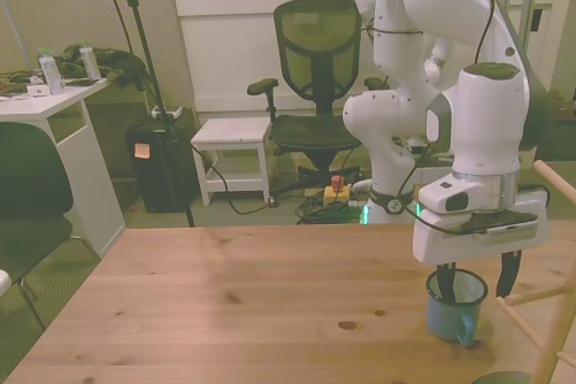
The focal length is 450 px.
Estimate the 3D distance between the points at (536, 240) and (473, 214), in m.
0.118
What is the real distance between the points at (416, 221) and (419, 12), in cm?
34.7
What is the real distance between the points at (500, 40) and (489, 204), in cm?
27.9
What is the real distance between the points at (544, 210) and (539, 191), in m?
0.029
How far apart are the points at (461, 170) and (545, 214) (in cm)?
15.2
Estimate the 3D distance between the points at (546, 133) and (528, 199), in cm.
10.4
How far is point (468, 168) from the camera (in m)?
0.585
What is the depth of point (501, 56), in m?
0.683
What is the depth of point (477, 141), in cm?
56.4
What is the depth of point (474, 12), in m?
0.683
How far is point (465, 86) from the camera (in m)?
0.559
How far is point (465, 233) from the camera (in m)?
0.623
